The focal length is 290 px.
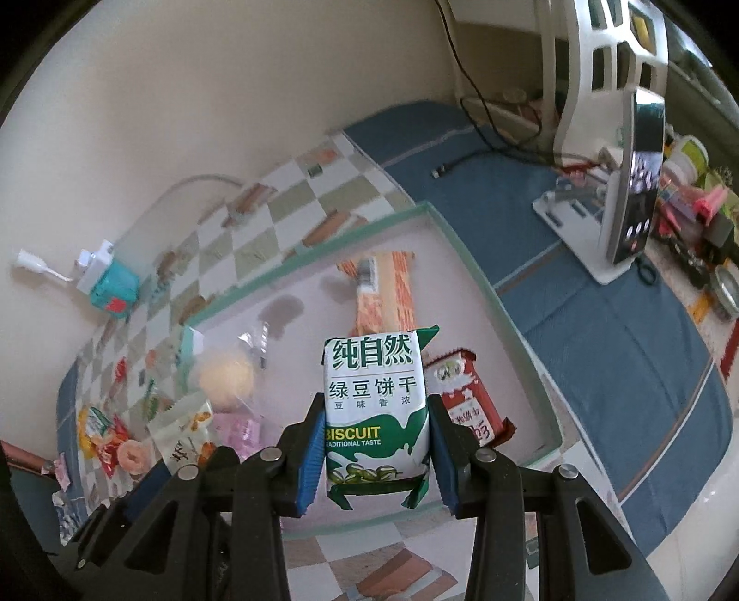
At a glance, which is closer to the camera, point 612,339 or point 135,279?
point 612,339

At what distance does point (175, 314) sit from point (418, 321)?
1.087ft

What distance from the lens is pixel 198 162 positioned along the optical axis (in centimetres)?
33.8

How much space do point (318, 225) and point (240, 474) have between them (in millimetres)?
289

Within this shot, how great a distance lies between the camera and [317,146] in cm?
37.9

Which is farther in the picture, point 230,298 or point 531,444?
point 230,298

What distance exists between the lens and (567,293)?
203mm

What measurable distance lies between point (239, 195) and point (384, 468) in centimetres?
45.4

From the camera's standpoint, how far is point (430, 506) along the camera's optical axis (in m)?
0.169

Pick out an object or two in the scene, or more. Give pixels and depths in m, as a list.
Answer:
- green-and-white biscuit packet [374,402]: 0.102 m
- red packet [467,402]: 0.169 m
- pink wrapper [238,428]: 0.198 m
- white stand [609,260]: 0.183 m
- blue cloth [601,333]: 0.182 m

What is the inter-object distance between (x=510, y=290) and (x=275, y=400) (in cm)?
22.3

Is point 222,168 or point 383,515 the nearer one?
point 383,515

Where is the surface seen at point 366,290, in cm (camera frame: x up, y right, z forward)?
(2.5, -0.6, 20.3)

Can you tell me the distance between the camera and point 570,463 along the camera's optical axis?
0.153 meters

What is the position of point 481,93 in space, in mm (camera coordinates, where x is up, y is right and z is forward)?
(434, 201, 370)

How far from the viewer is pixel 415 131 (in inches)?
13.75

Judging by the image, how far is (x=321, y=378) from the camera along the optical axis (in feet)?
0.756

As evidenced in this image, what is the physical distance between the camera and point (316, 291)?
0.880ft
